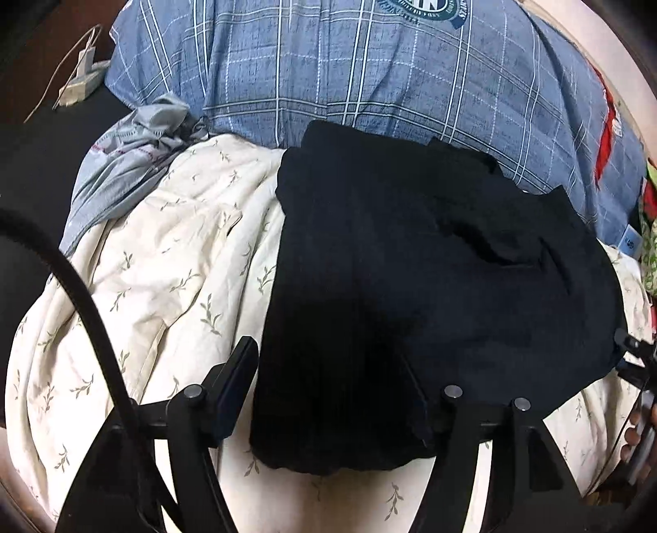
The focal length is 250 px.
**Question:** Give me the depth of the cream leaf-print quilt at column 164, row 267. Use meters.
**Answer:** 0.162 meters, roughly.

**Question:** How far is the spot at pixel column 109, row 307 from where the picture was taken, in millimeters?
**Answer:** Estimated at 130 millimeters.

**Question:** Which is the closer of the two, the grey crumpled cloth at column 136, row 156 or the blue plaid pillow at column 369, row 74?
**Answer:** The grey crumpled cloth is nearer the lens.

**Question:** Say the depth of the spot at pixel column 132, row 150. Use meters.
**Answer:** Estimated at 0.205 meters.

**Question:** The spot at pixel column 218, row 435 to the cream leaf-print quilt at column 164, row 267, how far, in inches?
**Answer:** roughly 5.7 inches

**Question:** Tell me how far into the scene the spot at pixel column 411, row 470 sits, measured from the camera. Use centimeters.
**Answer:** 10.9 centimeters from the camera.

